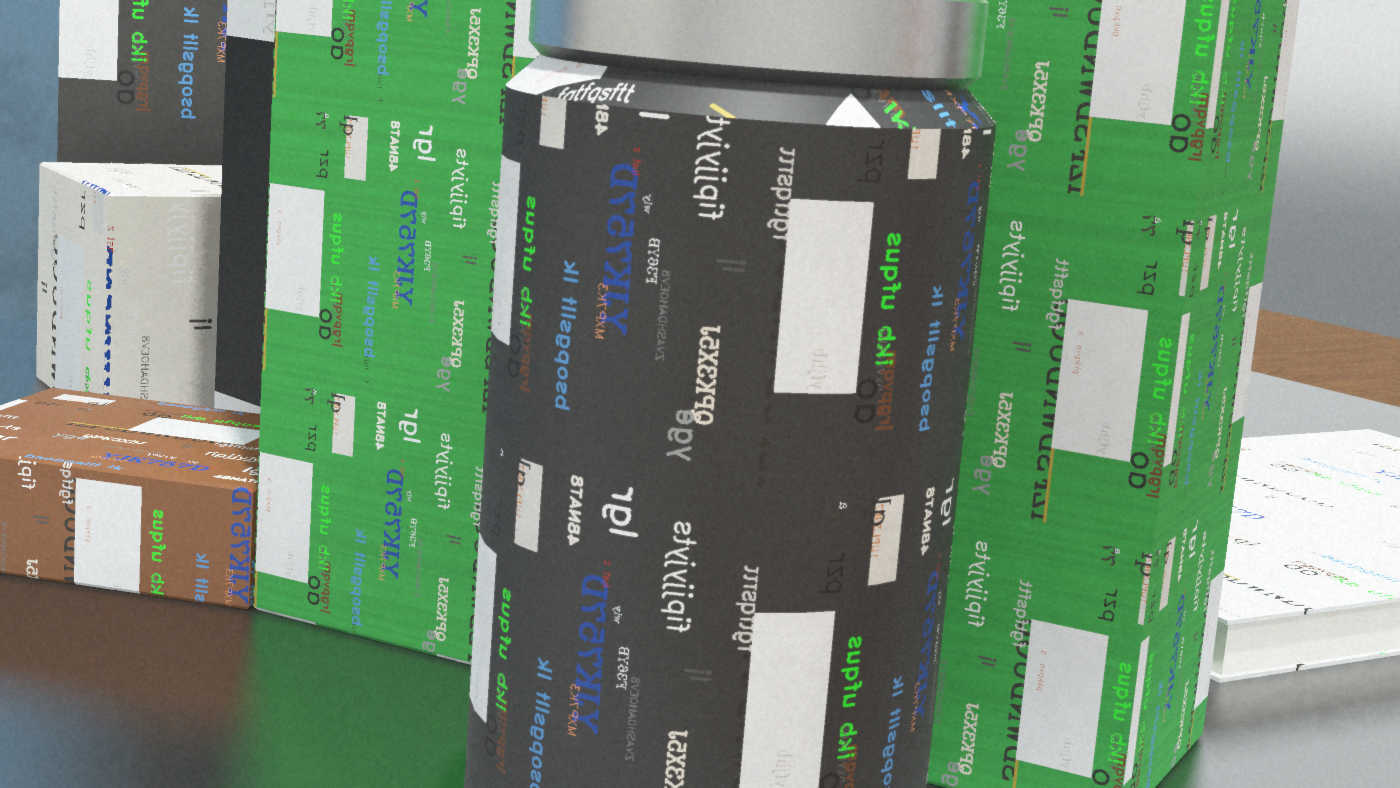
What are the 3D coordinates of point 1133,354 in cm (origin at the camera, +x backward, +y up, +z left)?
(-36.1, 0.7, -7.5)

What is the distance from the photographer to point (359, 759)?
38.1cm

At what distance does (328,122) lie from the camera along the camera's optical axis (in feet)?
1.42

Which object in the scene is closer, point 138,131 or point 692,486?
point 692,486

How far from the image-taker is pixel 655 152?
0.958 feet

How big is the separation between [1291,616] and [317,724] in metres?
0.22

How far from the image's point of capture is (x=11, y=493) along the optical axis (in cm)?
46.7

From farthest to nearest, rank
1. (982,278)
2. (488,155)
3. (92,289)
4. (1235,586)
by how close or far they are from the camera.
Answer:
(92,289)
(1235,586)
(488,155)
(982,278)

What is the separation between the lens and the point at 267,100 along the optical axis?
538mm

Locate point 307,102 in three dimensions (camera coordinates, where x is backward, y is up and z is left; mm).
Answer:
(-434, 60, 81)

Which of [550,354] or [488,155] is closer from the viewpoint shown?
[550,354]

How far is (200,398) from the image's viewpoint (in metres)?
0.62

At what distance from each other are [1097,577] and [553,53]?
0.450 feet

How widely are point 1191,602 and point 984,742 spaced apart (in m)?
0.05

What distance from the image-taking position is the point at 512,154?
1.029 feet

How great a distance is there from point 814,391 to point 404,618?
17.0 centimetres

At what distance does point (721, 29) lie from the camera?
29.0cm
